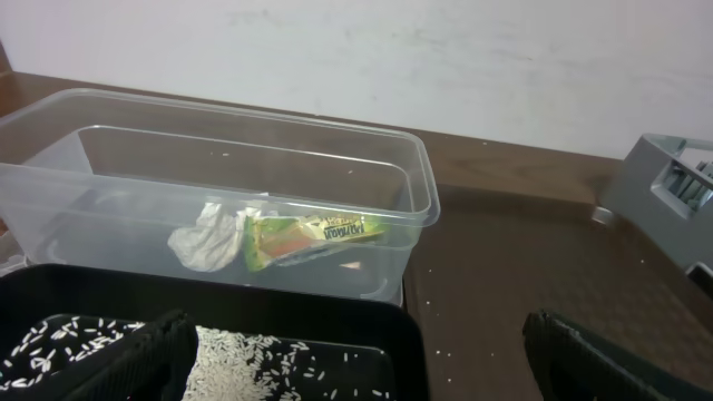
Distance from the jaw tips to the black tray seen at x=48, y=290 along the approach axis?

119 mm

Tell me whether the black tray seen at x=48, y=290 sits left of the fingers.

yes

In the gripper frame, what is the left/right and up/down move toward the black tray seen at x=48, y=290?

left: 209 mm / down: 88 mm

